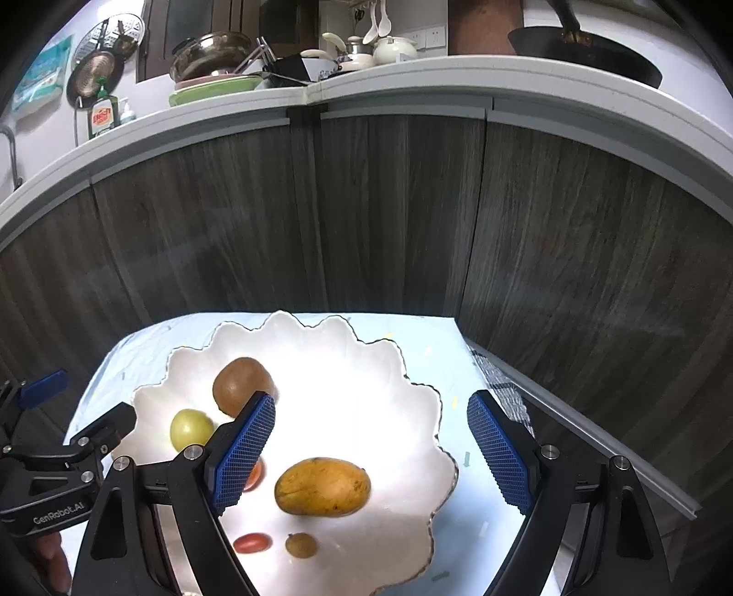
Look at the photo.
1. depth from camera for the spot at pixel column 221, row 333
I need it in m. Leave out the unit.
0.264
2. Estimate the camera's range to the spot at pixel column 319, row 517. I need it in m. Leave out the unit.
0.180
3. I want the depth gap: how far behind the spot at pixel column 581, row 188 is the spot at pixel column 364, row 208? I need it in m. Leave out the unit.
0.269
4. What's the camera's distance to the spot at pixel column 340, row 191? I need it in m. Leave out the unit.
0.497
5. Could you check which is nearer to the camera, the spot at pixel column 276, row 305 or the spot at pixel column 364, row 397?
spot at pixel column 364, row 397
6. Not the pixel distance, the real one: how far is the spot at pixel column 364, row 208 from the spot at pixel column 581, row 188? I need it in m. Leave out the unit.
0.351
